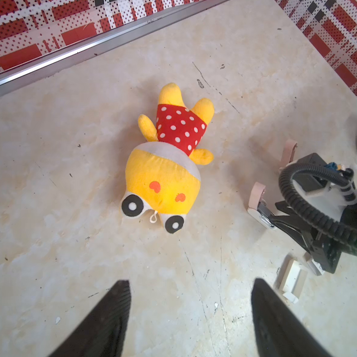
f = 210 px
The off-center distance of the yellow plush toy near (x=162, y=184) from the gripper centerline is 34 mm to the left.
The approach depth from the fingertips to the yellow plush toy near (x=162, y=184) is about 180 mm.
